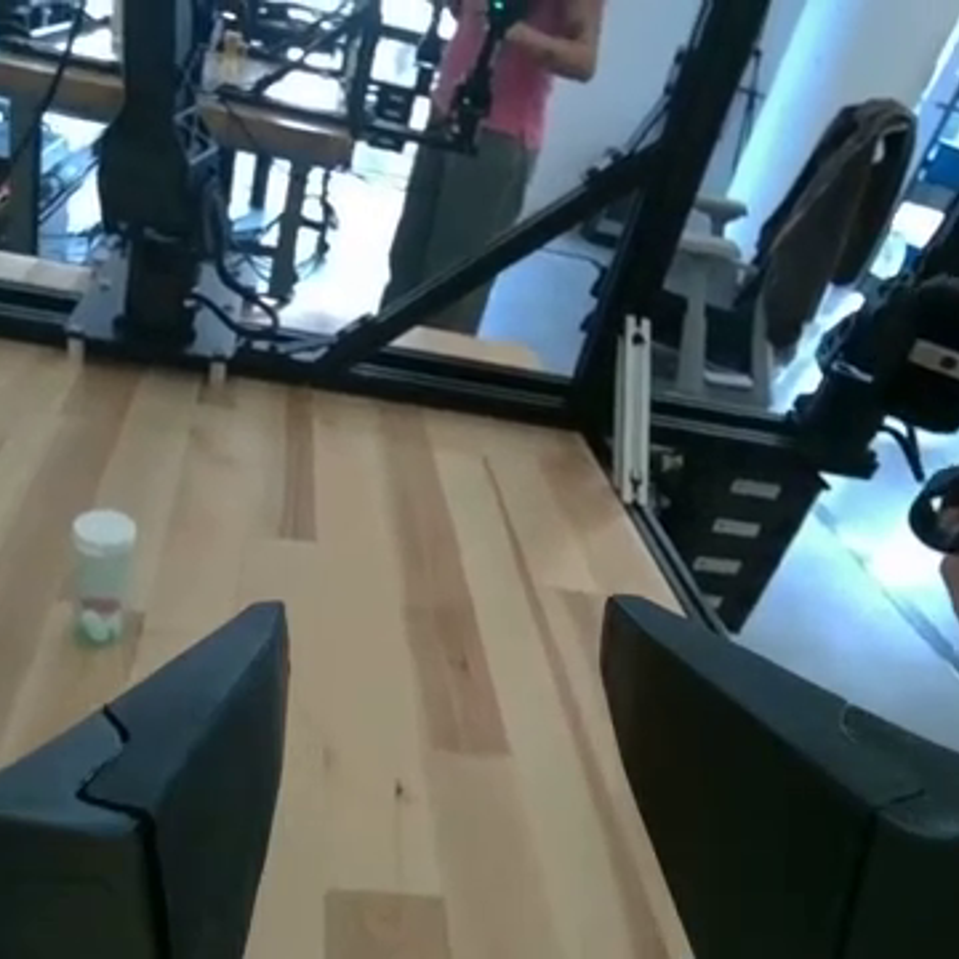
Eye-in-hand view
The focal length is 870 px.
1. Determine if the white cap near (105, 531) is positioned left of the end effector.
yes
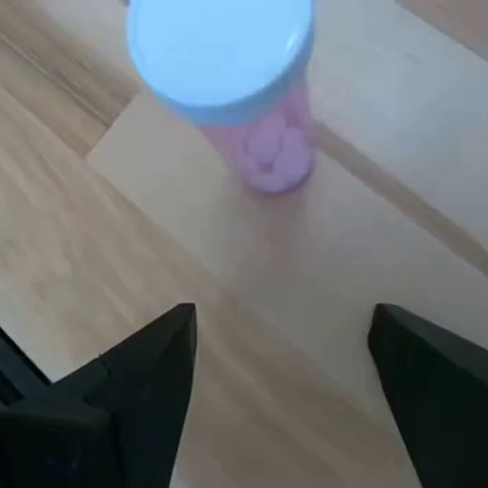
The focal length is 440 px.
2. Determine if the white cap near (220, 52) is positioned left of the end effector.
yes
